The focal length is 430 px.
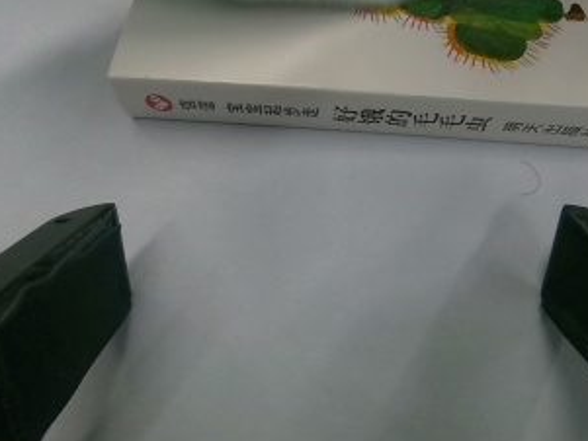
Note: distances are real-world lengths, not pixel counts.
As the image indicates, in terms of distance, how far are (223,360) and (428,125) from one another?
75 mm

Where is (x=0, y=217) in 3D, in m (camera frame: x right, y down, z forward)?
(-0.072, -0.001, 0.106)

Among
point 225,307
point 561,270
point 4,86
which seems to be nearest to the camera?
point 561,270

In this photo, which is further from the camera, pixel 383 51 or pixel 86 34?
pixel 86 34

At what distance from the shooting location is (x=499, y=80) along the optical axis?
10.0cm

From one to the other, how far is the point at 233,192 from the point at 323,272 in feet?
0.100

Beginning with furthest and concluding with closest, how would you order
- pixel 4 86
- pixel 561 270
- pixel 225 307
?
1. pixel 4 86
2. pixel 225 307
3. pixel 561 270

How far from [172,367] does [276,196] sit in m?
0.046

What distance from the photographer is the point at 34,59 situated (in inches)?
4.99

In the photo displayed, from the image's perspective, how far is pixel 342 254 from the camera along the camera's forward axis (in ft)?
0.328

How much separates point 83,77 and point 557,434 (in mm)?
148

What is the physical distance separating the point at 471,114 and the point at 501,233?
1.18 inches

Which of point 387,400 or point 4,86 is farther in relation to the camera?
point 4,86

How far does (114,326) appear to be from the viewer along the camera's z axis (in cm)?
8.1

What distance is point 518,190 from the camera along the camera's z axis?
106 millimetres

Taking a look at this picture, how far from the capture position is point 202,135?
4.52 inches

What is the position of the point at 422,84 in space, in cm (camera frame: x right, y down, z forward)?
(3.1, -3.2, 10.0)

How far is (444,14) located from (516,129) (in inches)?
1.39

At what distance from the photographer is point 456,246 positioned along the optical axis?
0.328ft

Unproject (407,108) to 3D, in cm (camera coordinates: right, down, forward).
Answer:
(2.8, -2.7, 10.3)

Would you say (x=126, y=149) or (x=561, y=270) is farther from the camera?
(x=126, y=149)

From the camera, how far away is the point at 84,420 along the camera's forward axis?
3.41 inches

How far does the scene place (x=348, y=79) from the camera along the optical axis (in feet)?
0.332
